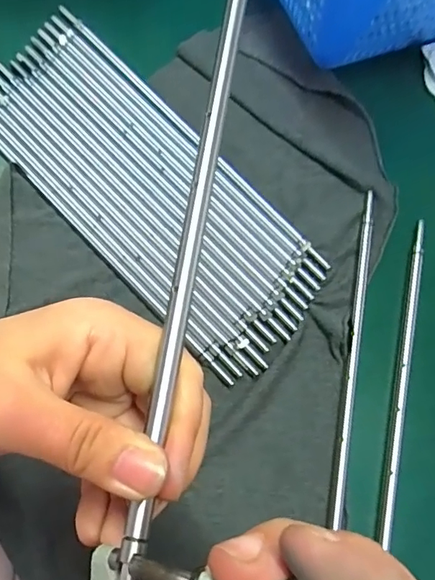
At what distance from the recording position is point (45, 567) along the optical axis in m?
0.25

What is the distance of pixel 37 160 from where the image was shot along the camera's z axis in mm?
348

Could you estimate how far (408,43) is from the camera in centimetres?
42.8

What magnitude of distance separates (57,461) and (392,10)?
1.169 ft

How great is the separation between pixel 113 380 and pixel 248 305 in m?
0.17

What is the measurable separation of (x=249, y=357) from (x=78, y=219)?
0.486 feet

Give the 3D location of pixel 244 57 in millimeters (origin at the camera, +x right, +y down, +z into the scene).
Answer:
(15, -170, 411)

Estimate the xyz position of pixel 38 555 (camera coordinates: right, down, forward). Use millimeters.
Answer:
(-102, 152, 248)

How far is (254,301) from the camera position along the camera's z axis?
32.7 centimetres

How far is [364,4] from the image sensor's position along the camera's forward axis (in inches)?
13.91

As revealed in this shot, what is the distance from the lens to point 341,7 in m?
0.36

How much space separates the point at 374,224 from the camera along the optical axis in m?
0.37

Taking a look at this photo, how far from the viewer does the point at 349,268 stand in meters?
0.35

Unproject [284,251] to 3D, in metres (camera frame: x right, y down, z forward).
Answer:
(0.041, -0.022, 0.346)

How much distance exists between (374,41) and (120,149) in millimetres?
198

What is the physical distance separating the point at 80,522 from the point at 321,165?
306 mm

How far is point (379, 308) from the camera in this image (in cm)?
34.8

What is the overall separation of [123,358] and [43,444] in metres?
0.04
